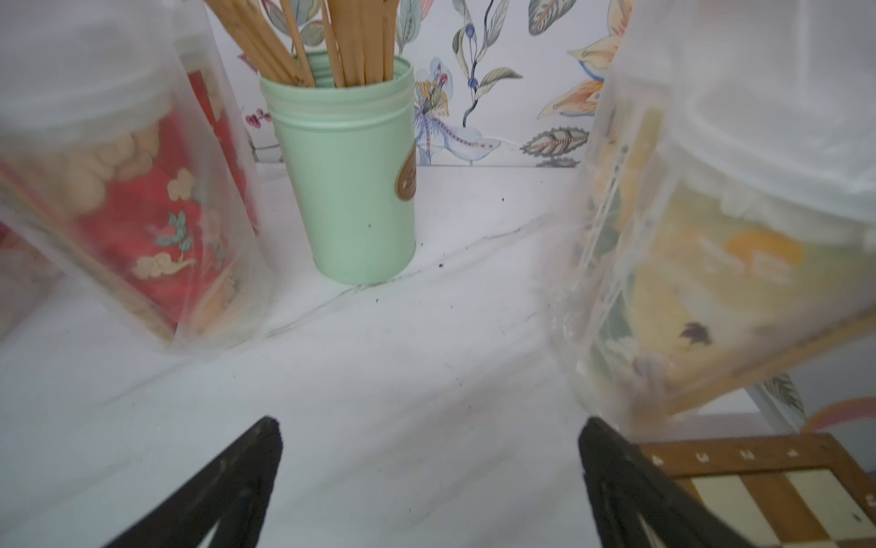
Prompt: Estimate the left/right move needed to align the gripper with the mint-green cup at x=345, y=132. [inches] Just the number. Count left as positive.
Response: +2.0

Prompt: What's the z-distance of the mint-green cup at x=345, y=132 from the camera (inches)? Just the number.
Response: 7.3

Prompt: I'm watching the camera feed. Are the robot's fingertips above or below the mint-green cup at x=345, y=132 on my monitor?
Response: below

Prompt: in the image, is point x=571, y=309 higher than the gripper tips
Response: yes

